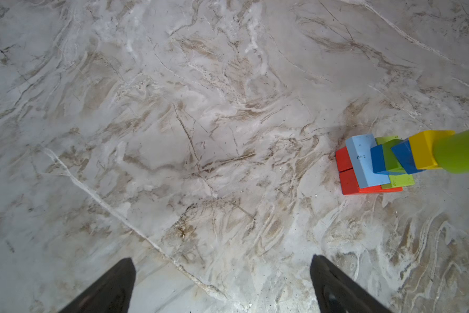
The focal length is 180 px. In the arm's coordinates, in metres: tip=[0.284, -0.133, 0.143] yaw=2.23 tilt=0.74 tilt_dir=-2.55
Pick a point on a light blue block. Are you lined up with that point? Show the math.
Light blue block: pixel (360, 143)
Where the gripper would land if lowered straight down: (215, 241)
Error right in the image ≈ 0.178 m
Error up in the image ≈ 0.109 m
Image right, in the arm's axes = (cos(yaw), sin(yaw)) = (cos(2.23), sin(2.23)) = (-0.612, 0.790)
Image up, in the arm's axes = (-sin(yaw), cos(yaw)) = (-0.790, -0.612)
Move = error right × image right + error up × image up = 0.178 × (-0.612, 0.790) + 0.109 × (-0.790, -0.612) = (-0.195, 0.074) m
Goal = tip + move = (0.284, -0.133) + (-0.195, 0.074) = (0.089, -0.059) m
Length of the move = √((-0.195)² + 0.074²) = 0.209 m
Lined up (within 0.02 m)? 0.209 ≥ 0.02, so no
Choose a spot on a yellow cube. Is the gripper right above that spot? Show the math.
Yellow cube: pixel (422, 141)
Where the gripper would land if lowered straight down: (215, 241)
Error right in the image ≈ 0.186 m
Error up in the image ≈ 0.088 m
Image right, in the arm's axes = (cos(yaw), sin(yaw)) = (cos(2.23), sin(2.23)) = (-0.612, 0.790)
Image up, in the arm's axes = (-sin(yaw), cos(yaw)) = (-0.790, -0.612)
Move = error right × image right + error up × image up = 0.186 × (-0.612, 0.790) + 0.088 × (-0.790, -0.612) = (-0.183, 0.093) m
Goal = tip + move = (0.284, -0.133) + (-0.183, 0.093) = (0.101, -0.040) m
Length of the move = √((-0.183)² + 0.093²) = 0.205 m
Lined up (within 0.02 m)? 0.205 ≥ 0.02, so no
